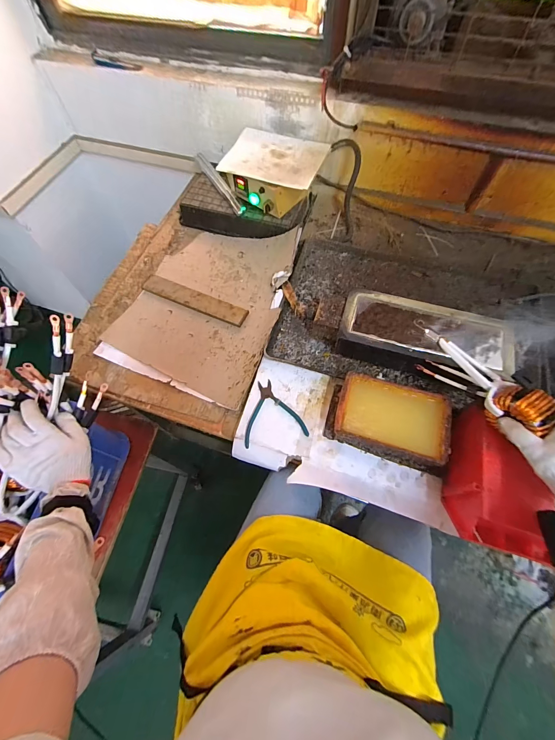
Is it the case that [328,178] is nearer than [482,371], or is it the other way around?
[482,371]

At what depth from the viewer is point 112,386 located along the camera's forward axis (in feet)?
2.345

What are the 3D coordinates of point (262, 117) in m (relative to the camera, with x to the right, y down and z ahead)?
(-0.044, -0.721, 0.865)

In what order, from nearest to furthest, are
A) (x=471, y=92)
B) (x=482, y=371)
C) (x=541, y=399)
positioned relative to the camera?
(x=541, y=399), (x=482, y=371), (x=471, y=92)

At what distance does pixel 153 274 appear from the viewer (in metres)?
0.849

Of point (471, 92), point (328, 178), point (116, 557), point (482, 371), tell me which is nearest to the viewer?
point (482, 371)

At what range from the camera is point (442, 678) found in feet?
3.529

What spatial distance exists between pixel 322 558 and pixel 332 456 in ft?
0.588

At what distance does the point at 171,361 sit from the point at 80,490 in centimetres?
35.0

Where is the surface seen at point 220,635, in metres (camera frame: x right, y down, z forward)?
(-0.082, 0.386, 0.441)

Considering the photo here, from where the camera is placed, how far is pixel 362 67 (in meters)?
0.705

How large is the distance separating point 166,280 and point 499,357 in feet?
2.602

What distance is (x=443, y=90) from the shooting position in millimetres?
697

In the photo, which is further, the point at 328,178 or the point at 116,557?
the point at 116,557

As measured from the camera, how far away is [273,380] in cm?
67.2

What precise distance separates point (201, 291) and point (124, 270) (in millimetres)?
230

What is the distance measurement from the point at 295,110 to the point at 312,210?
249 millimetres

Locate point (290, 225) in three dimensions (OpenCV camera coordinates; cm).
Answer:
(3.6, -40.2, 84.3)

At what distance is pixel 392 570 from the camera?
1.698ft

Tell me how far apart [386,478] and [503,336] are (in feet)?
1.230

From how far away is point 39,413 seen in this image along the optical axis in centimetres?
49.7

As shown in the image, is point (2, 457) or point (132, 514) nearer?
point (2, 457)

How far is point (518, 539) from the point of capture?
44.3 centimetres
